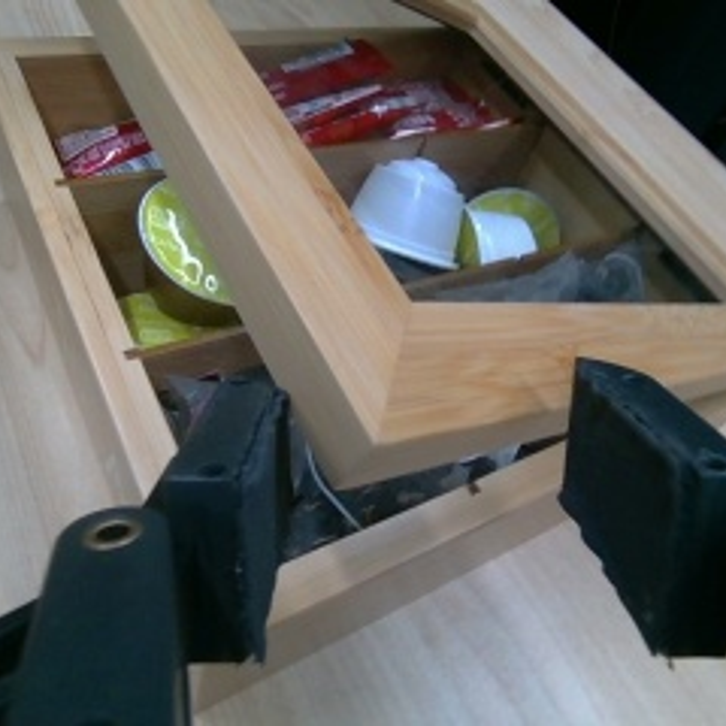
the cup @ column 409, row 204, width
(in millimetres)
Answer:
Around 40 millimetres across.
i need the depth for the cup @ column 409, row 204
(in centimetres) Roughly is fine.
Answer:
Roughly 25 centimetres.
